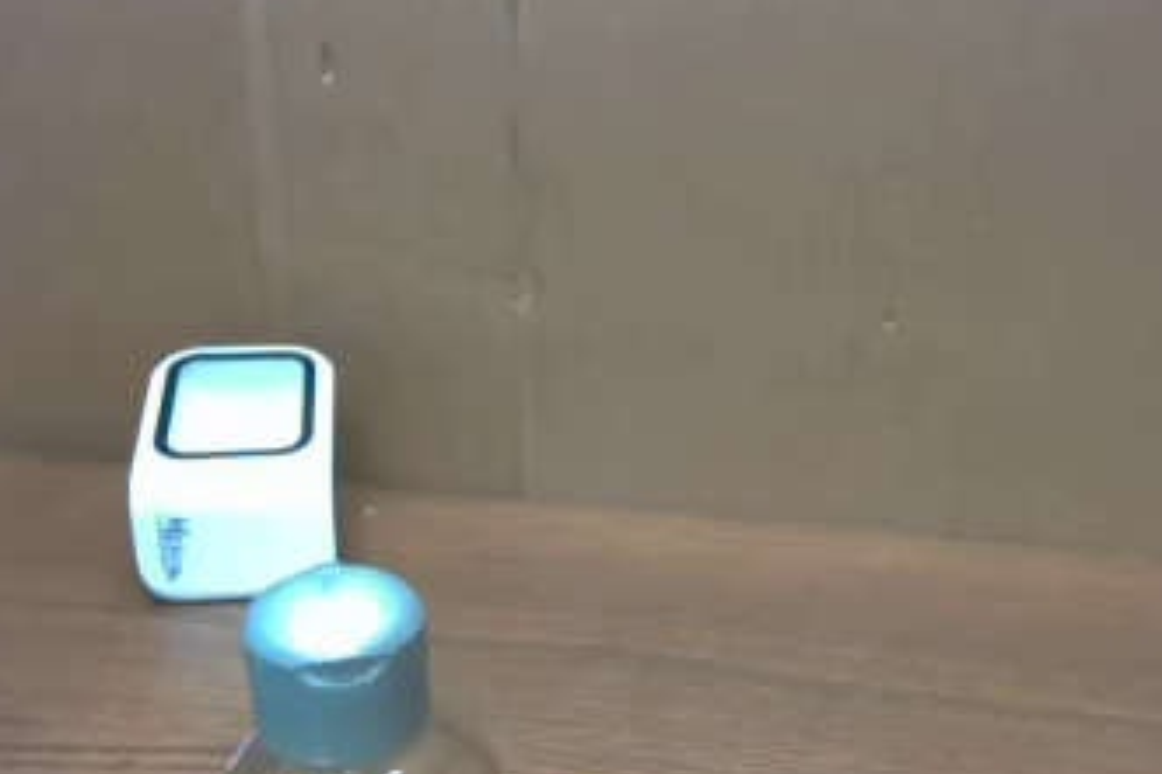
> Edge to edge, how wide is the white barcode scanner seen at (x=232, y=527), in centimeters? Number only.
8.8
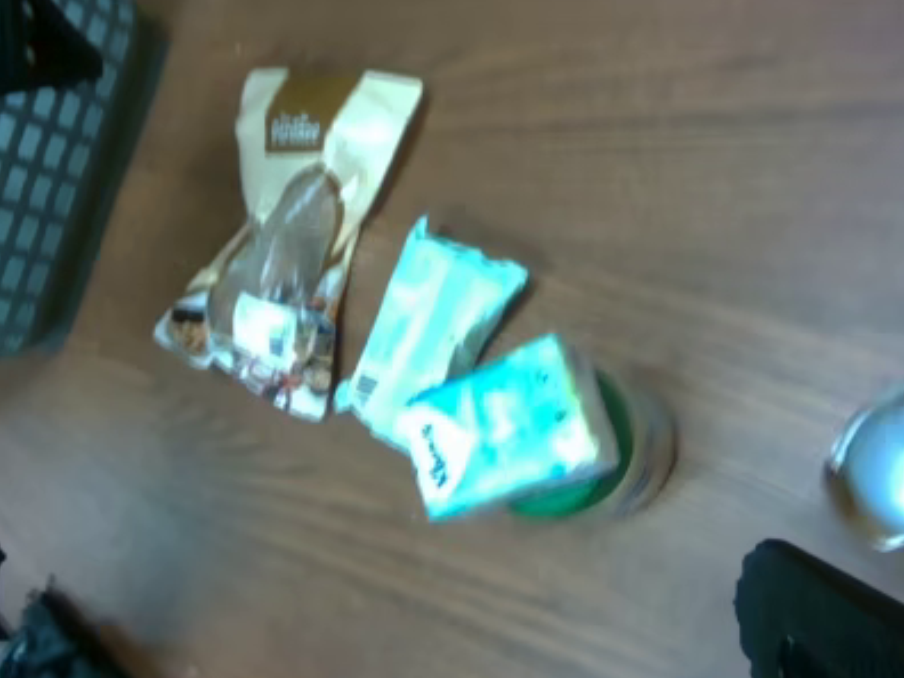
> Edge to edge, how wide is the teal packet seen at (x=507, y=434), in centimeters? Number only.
5.0
